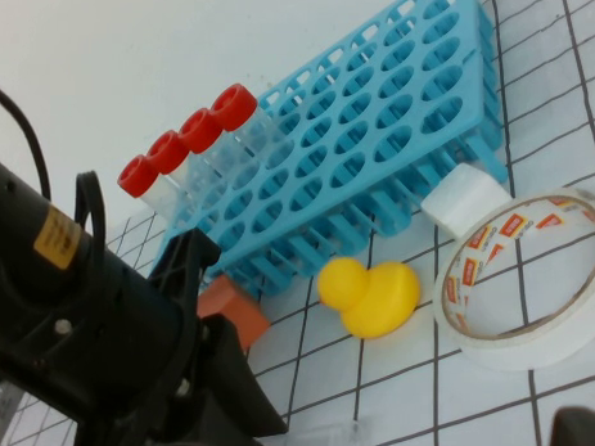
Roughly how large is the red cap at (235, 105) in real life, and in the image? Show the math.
Actual size: about 2.9 cm
Edges: (218, 123), (248, 93)
Size in the image = sqrt((248 - 218)^2 + (123 - 93)^2) = 42 px
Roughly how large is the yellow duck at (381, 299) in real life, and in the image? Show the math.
Actual size: about 5.2 cm
Edges: (319, 294), (415, 303)
Size in the image = sqrt((415 - 319)^2 + (303 - 294)^2) = 96 px
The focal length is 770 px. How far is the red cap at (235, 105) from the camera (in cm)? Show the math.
Depth = focal length * actual size / size in the image = 770 * 2.9 / 42 = 53.2 cm
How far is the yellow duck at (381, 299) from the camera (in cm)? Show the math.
Depth = focal length * actual size / size in the image = 770 * 5.2 / 96 = 41.7 cm
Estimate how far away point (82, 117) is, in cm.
74.0
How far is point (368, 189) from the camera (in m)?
0.442
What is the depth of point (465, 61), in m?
0.439
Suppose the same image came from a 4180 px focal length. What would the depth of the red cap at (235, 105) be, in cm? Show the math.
Depth = focal length * actual size / size in the image = 4180 * 2.9 / 42 = 288.6 cm
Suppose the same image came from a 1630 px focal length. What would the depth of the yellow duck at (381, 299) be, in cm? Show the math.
Depth = focal length * actual size / size in the image = 1630 * 5.2 / 96 = 88.3 cm
